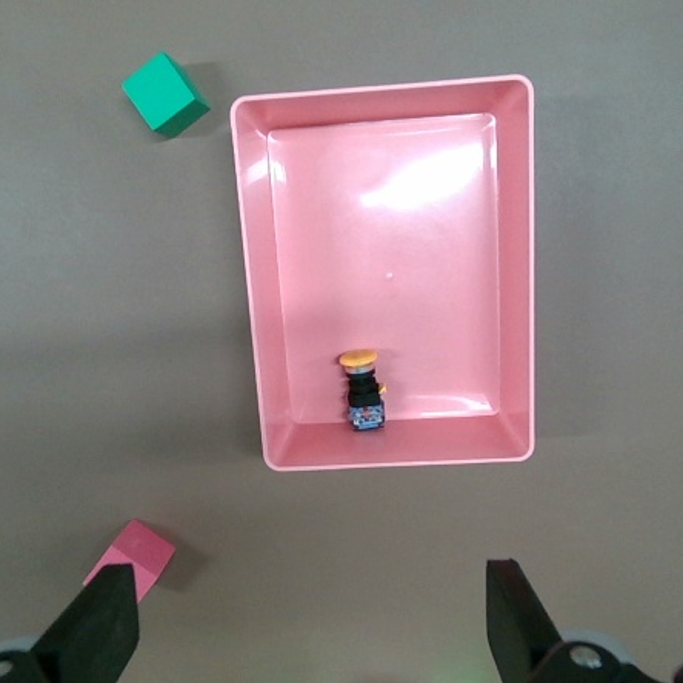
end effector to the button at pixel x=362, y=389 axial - 428 millimetres
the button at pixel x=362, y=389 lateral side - right
